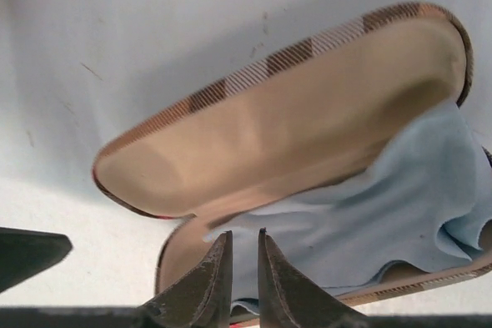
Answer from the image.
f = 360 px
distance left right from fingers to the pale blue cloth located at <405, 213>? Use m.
0.062 m to the right.
